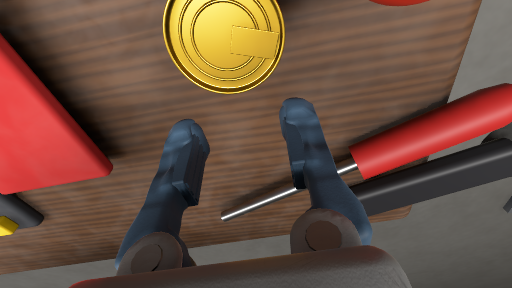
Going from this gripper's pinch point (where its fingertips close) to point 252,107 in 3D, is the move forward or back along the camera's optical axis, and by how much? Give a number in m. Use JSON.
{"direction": "forward", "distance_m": 0.141}

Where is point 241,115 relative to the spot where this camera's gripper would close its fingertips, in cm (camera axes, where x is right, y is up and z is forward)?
(-1.0, 2.4, 14.7)

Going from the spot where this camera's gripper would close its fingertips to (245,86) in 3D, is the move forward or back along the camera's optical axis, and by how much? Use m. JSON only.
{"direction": "forward", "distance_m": 0.020}

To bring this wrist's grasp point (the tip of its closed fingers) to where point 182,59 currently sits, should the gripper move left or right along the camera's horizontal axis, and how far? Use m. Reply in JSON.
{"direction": "left", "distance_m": 0.033}

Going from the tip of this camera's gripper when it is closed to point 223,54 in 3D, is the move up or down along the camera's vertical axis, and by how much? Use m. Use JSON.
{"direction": "up", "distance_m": 0.041}

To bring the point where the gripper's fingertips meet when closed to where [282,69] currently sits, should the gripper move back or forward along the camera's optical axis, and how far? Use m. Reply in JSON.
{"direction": "forward", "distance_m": 0.114}

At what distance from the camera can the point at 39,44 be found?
215 millimetres

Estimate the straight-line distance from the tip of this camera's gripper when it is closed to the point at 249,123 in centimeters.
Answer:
15.5

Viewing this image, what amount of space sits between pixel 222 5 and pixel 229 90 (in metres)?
0.044

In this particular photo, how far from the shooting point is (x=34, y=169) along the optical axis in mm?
254

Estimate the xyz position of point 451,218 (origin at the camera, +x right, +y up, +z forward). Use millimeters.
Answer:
(1658, -632, 2039)

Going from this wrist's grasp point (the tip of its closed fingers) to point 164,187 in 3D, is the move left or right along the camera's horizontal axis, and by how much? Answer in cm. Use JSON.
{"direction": "left", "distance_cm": 2.8}

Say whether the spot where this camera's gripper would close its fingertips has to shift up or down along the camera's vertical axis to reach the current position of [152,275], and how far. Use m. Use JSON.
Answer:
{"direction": "down", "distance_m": 0.036}

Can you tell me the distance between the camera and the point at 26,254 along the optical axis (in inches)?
17.94

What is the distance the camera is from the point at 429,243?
2311 millimetres

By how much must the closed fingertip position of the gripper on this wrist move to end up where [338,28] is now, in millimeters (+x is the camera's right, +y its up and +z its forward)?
(80, 95, 91)

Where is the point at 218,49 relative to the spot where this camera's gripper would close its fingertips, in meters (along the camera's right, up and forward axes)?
(-0.013, 0.043, 0.006)

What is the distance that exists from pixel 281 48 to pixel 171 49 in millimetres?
58

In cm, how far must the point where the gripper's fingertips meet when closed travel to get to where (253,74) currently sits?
3.6

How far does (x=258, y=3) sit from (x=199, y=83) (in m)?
0.052
